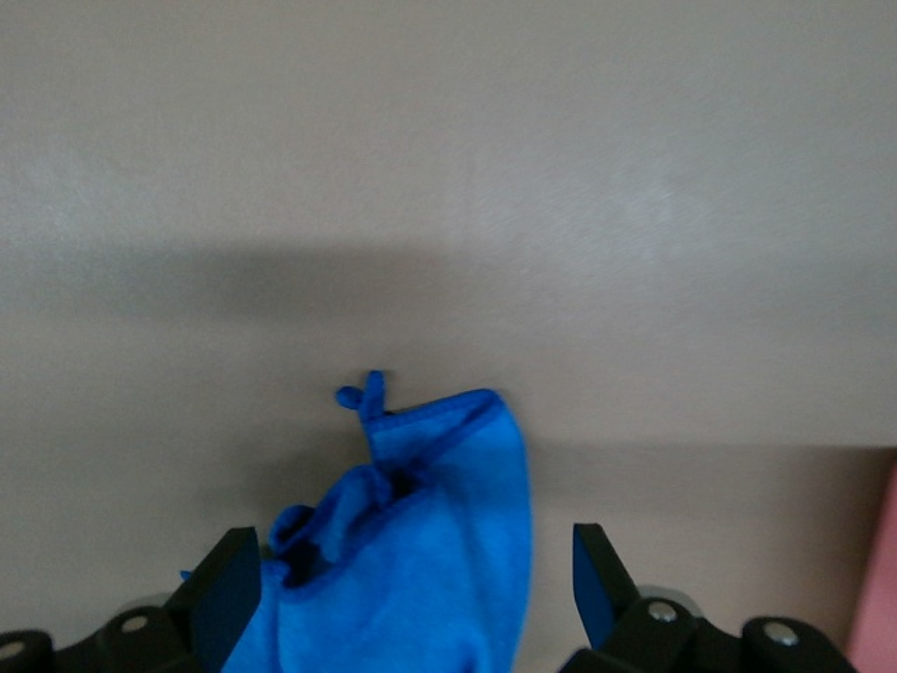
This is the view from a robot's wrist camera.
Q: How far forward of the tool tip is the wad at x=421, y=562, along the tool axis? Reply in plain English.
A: About 4.5 cm, forward only.
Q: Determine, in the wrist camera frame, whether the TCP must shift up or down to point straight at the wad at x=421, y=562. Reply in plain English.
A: Should be down.
